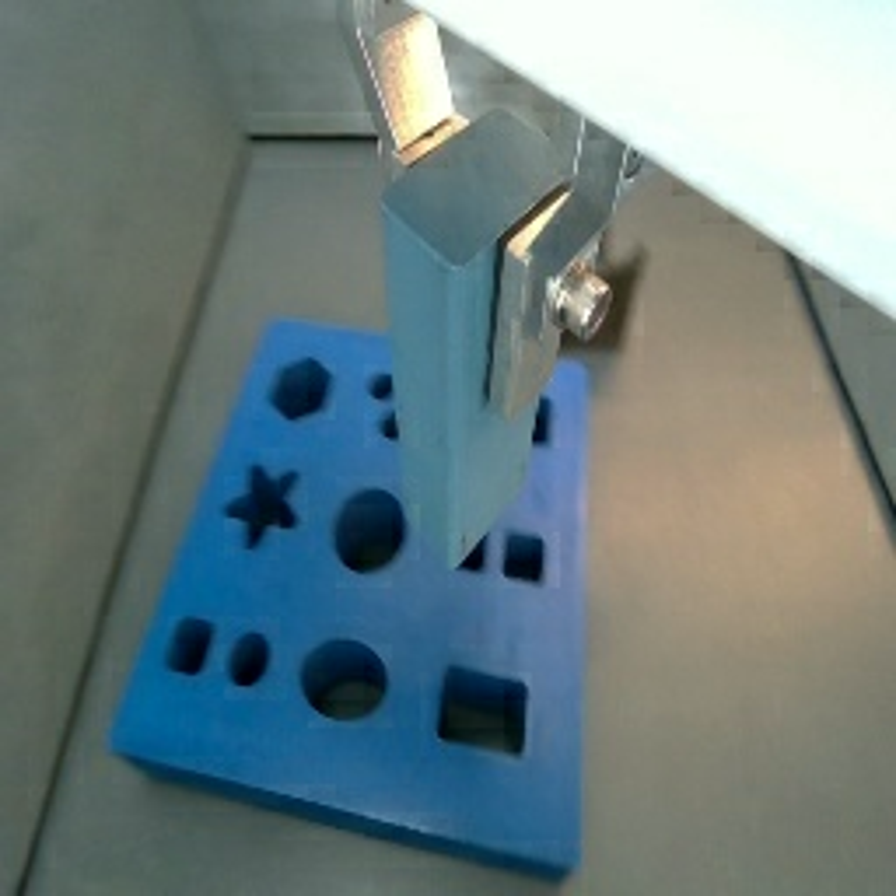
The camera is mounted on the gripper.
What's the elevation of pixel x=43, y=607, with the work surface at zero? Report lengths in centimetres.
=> Pixel x=43, y=607 is 3cm above the work surface.
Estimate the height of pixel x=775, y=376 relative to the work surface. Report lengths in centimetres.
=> Measured up from the work surface, pixel x=775, y=376 is at 0cm.
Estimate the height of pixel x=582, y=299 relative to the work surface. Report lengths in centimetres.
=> Measured up from the work surface, pixel x=582, y=299 is at 24cm.
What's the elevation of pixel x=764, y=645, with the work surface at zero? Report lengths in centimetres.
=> Measured up from the work surface, pixel x=764, y=645 is at 0cm.
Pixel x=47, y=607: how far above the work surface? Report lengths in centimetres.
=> Measured up from the work surface, pixel x=47, y=607 is at 3cm.
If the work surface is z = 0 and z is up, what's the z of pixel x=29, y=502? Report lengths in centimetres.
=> Relative to the work surface, the height of pixel x=29, y=502 is 5cm.
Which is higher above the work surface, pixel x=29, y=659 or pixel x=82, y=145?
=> The one that's higher is pixel x=82, y=145.
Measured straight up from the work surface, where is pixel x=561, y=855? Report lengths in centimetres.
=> Relative to the work surface, the height of pixel x=561, y=855 is 5cm.
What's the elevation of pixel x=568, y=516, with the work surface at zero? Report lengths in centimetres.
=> Measured up from the work surface, pixel x=568, y=516 is at 5cm.
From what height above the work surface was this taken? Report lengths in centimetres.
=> The lens's height over the work surface is 32cm.
